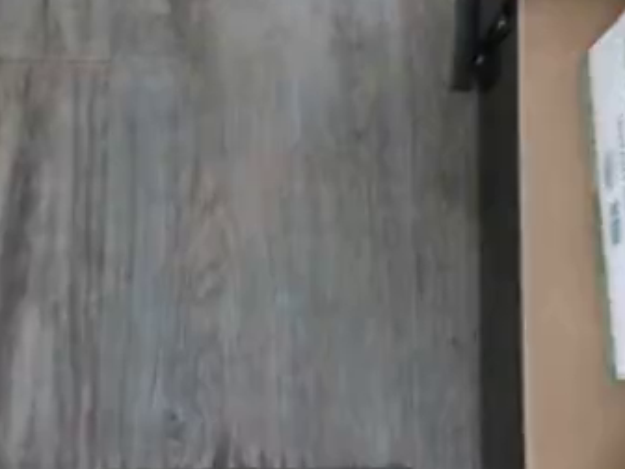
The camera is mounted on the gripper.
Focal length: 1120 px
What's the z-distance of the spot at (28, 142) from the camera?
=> 19.2 inches
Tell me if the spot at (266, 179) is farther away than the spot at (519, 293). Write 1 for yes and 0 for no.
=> 1
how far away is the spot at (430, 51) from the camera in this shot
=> 20.3 inches
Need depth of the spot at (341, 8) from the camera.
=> 20.4 inches
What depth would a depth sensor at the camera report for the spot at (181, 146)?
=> 19.4 inches
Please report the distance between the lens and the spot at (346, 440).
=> 18.3 inches
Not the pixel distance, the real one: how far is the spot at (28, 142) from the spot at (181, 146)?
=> 2.6 inches
